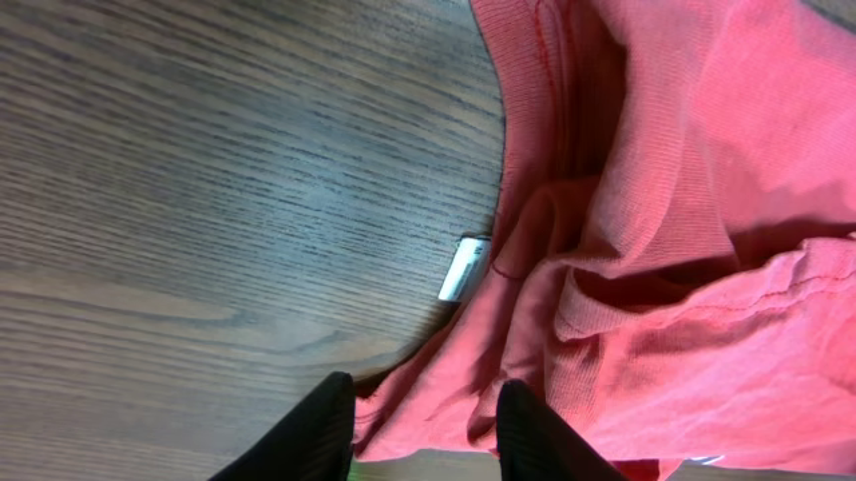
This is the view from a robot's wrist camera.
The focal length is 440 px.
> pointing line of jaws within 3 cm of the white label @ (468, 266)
Yes
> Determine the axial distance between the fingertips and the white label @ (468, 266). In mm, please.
The white label @ (468, 266): 70 mm.
